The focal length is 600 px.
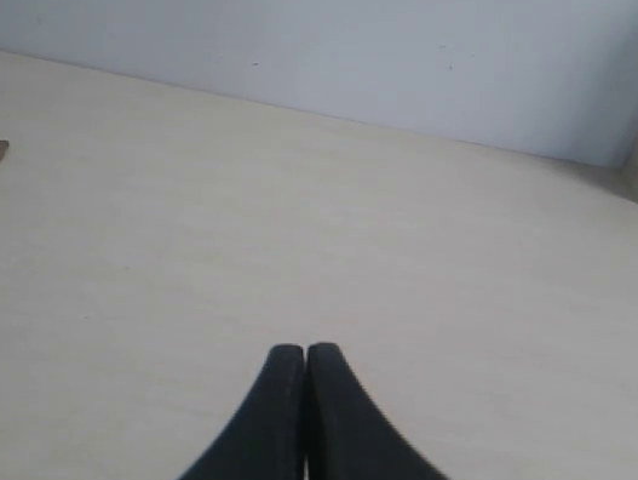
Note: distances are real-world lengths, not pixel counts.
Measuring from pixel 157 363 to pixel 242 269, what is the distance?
102 mm

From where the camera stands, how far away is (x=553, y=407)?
37.0 cm

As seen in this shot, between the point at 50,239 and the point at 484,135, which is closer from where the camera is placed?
the point at 50,239

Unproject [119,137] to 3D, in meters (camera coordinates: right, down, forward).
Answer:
(-0.187, -0.096, 0.550)

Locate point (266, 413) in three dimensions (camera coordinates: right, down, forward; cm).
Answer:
(-0.8, 2.6, 8.9)

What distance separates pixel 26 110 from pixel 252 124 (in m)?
0.22

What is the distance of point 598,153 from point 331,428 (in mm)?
667

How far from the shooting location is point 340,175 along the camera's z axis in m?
0.56

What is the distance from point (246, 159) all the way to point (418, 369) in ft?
0.90

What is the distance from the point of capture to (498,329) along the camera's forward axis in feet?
1.38

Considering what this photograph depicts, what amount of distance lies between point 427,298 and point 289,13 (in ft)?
1.13

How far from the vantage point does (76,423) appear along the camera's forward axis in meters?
0.30

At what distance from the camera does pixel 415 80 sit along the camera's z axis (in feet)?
2.09

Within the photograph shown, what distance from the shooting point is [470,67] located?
0.62 meters

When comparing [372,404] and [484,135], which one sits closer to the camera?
[372,404]

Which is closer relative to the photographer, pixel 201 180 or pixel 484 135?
pixel 201 180

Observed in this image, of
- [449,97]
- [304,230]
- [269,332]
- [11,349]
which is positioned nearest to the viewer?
[11,349]

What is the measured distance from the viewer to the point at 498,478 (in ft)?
1.06

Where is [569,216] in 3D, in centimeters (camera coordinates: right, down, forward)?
(23.5, -2.3, 57.3)

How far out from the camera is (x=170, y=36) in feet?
2.10

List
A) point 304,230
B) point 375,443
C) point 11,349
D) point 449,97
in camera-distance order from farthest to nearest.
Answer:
point 449,97
point 304,230
point 11,349
point 375,443

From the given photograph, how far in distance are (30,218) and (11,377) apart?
0.489 ft

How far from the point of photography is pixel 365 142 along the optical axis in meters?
0.63
